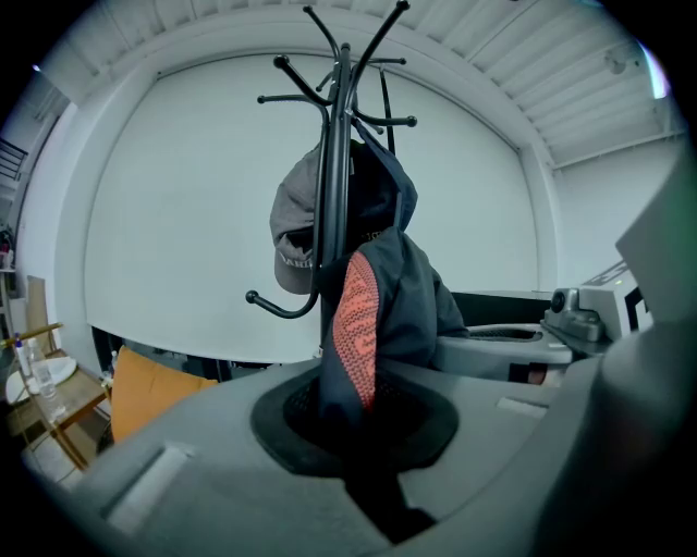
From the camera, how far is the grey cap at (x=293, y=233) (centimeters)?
23.1
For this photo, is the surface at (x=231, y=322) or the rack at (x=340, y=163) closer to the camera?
rack at (x=340, y=163)
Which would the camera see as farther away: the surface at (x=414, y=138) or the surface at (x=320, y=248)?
surface at (x=414, y=138)
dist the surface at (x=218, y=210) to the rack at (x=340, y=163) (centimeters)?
56.1
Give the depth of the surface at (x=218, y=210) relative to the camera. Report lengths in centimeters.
49.0
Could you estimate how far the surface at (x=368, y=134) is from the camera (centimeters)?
20.9
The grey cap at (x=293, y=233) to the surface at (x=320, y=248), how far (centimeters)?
5.4
